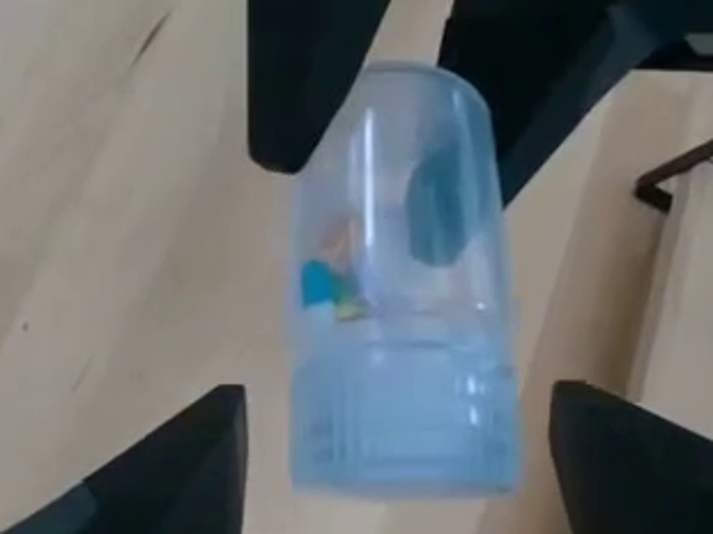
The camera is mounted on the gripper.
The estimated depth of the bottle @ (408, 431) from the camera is 8.8 cm.
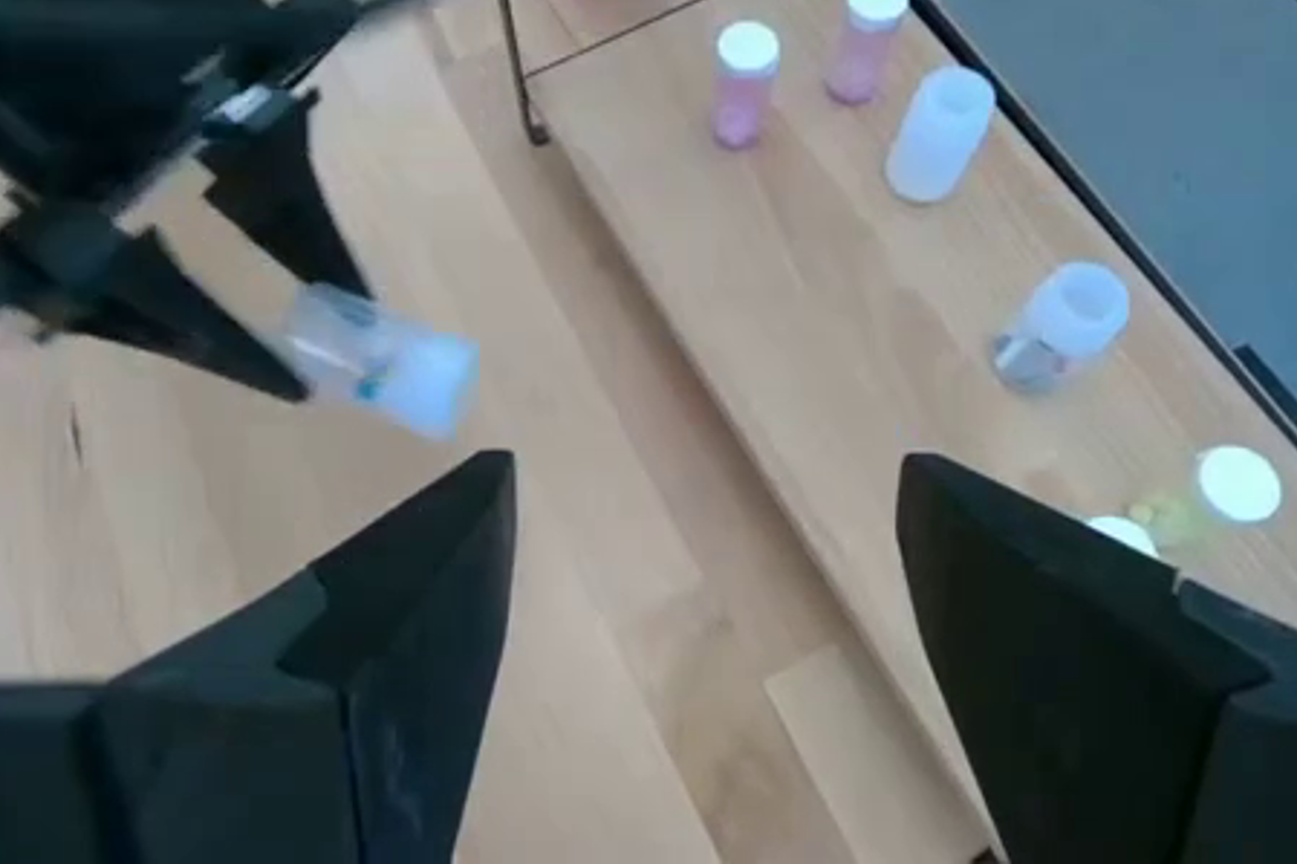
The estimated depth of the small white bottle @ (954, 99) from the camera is 38.6 cm.
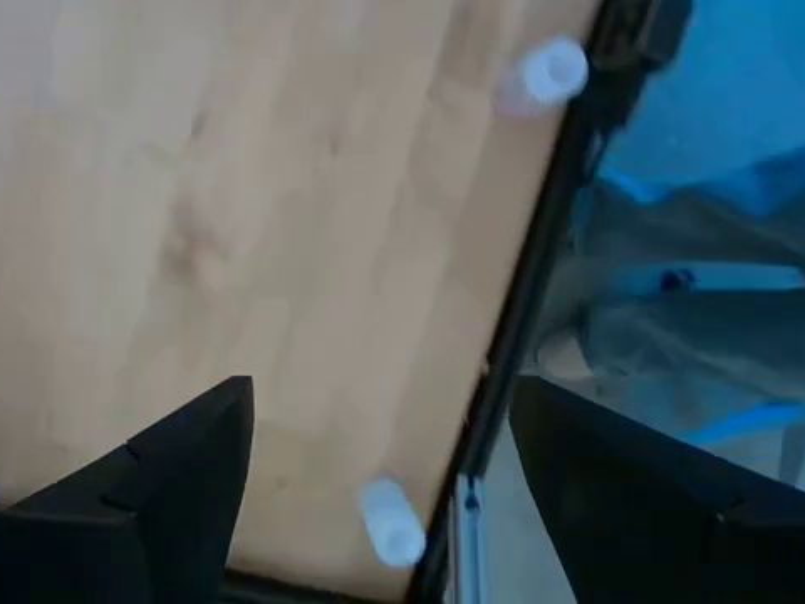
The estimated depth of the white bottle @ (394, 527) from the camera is 33.1 cm.
